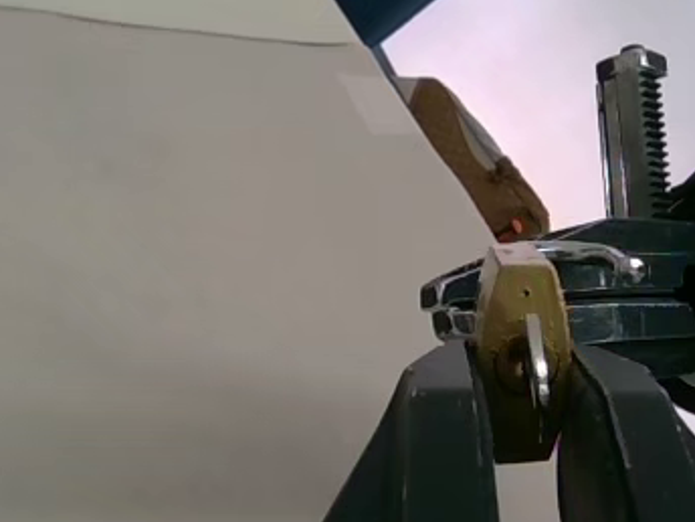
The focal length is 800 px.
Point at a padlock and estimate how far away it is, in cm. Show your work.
Location: (516, 334)
Edges: (478, 359), (572, 345)
Span in the image = sqrt((572 - 478)^2 + (359 - 345)^2) = 95 px
Actual span ≈ 1.1 cm
Distance from the camera = focal length * actual span / span in the image = 800 * 1.1 / 95 = 9.3 cm
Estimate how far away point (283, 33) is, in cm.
57.6
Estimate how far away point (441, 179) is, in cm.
68.6
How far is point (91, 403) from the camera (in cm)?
25.6
